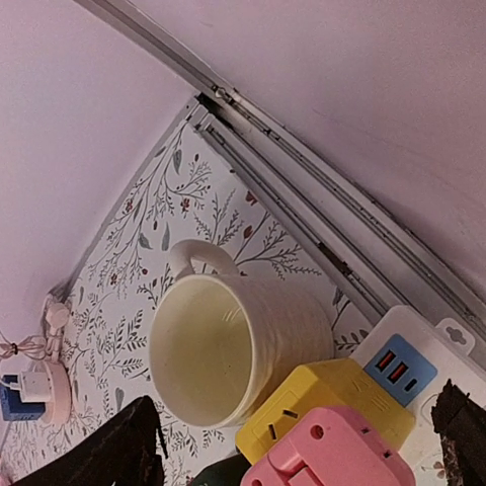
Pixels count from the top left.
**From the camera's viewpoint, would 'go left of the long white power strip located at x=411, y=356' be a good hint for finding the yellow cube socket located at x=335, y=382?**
yes

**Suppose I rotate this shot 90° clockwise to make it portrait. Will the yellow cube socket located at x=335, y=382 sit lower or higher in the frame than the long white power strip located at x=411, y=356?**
higher

